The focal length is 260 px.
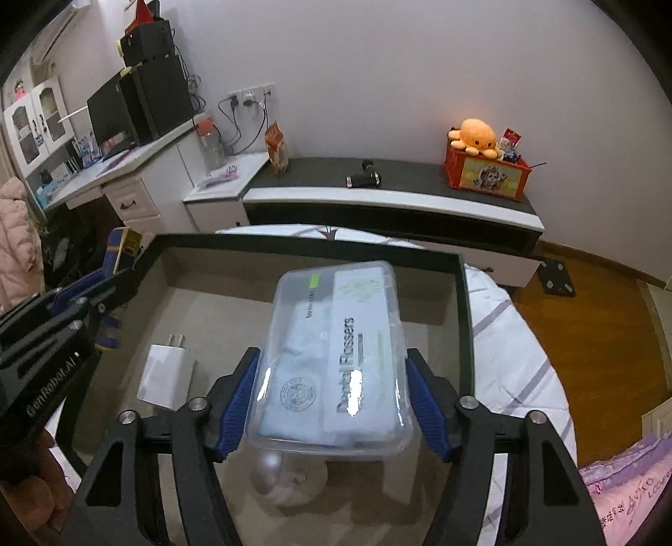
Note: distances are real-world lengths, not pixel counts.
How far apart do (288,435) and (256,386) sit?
0.026 m

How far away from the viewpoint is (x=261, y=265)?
215mm

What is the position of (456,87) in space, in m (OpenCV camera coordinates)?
(0.499, -0.796, 0.705)

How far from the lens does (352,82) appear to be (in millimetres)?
799

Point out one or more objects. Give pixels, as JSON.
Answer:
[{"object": "clear dental flosser box", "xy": [332, 319]}]

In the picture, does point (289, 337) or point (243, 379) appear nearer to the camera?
point (243, 379)

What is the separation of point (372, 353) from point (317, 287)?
44mm

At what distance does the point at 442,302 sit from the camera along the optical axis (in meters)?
0.182

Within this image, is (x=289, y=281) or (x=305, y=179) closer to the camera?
(x=289, y=281)

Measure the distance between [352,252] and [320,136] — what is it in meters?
1.053

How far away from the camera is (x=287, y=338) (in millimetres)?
110

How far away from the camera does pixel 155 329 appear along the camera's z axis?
0.699 ft

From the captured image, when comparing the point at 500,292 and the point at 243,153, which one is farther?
the point at 243,153

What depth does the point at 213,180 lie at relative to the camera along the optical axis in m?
0.981

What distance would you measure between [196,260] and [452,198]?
87.8 centimetres

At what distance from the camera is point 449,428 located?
0.062 metres

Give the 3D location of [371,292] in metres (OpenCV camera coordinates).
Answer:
(0.019, 0.002, 0.118)

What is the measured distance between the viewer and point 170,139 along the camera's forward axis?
2.577ft
